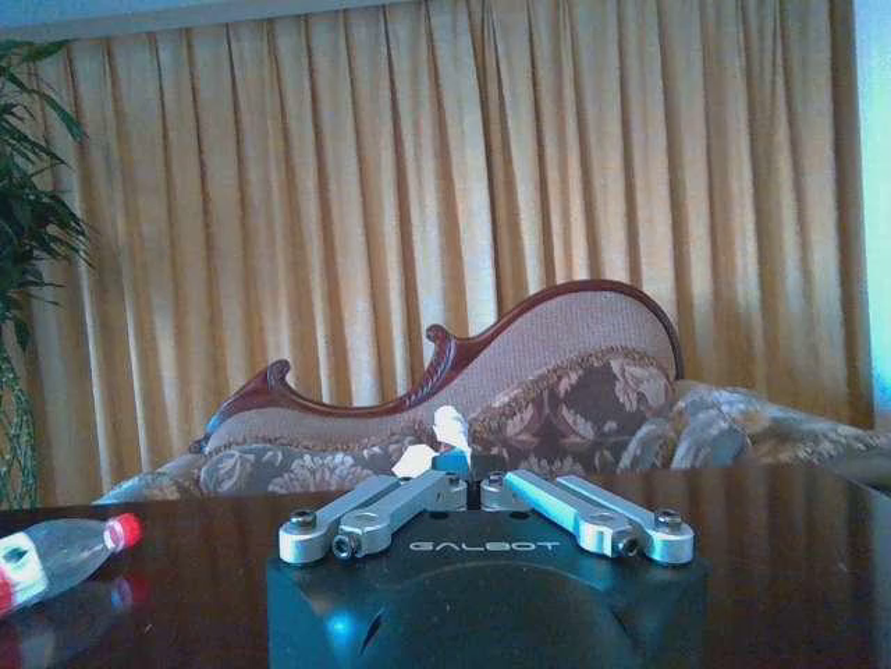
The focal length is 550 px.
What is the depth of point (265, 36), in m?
2.390
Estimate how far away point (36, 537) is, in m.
0.469
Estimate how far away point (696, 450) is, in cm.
106.2
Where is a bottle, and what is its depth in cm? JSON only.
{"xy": [54, 554], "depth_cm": 46.8}
